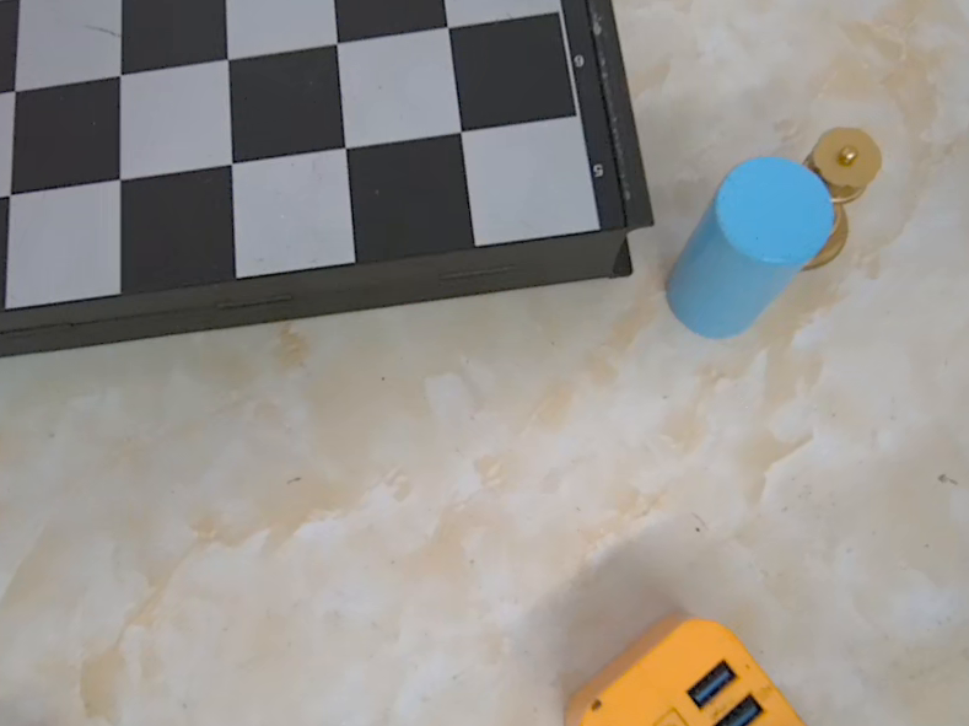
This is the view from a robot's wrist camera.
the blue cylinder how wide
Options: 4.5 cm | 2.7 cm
2.7 cm
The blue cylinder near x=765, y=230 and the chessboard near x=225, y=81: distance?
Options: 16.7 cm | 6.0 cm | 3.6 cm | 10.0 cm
16.7 cm
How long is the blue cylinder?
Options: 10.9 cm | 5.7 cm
5.7 cm
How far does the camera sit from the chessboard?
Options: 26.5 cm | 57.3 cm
26.5 cm
